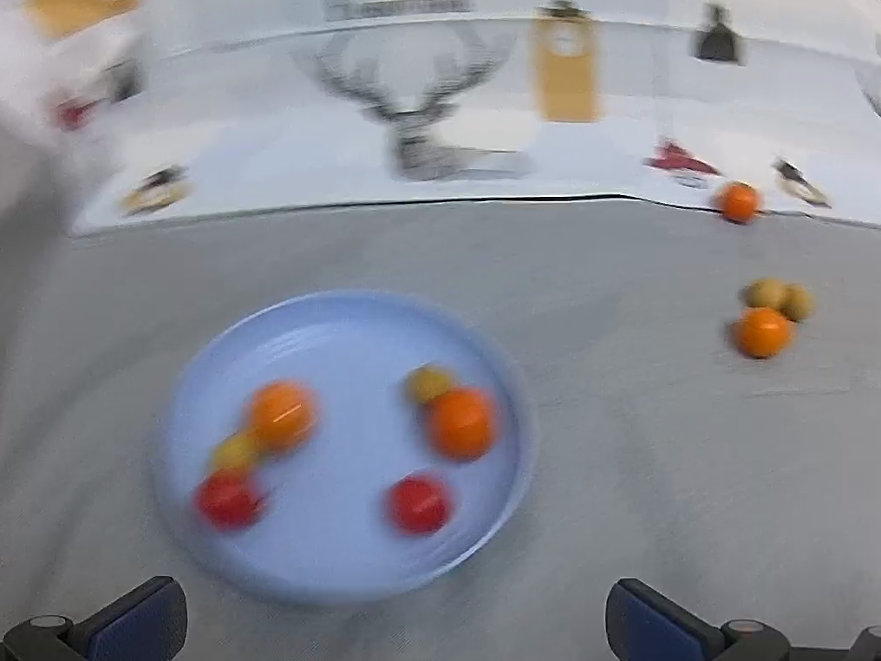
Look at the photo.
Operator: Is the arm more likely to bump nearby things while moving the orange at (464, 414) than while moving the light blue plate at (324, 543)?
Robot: no
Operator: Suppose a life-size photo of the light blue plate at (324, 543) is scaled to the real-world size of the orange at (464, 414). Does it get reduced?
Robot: yes
